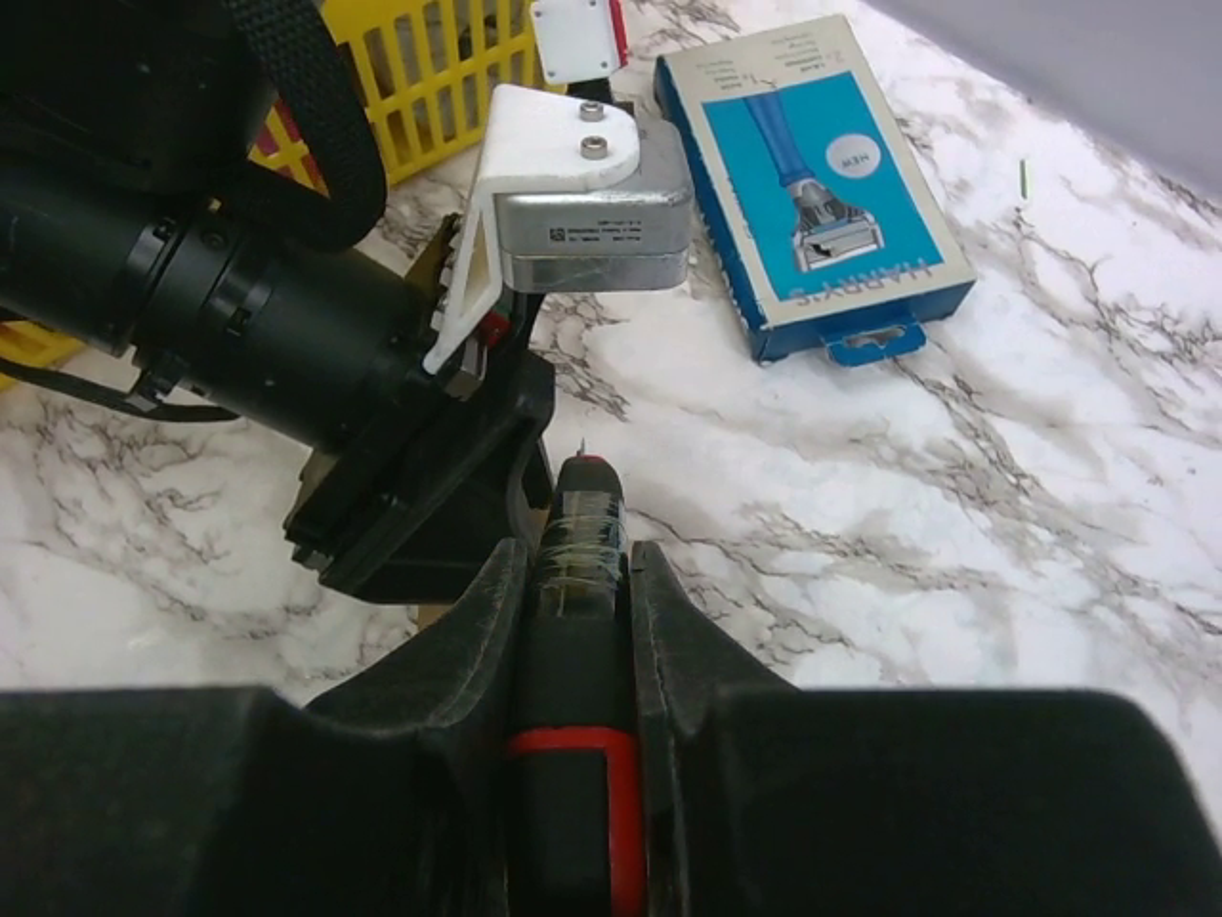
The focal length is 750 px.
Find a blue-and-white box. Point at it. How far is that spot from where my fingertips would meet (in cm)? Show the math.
Where the fingertips would meet: at (585, 562), depth ≈ 14.9 cm
Blue-and-white box: at (837, 249), depth ≈ 39.2 cm
Forward = object depth - fingertip depth = 39.2 - 14.9 = 24.3 cm
Right of the fingertips ≈ 12.2 cm
Down from the fingertips ≈ -13.1 cm
Straight-line distance = sqrt(forward^2 + right^2 + down^2) = sqrt(24.3^2 + 12.2^2 + (-13.1)^2) = 30.2 cm
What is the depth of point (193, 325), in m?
0.180
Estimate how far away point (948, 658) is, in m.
0.349
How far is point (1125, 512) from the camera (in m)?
0.374
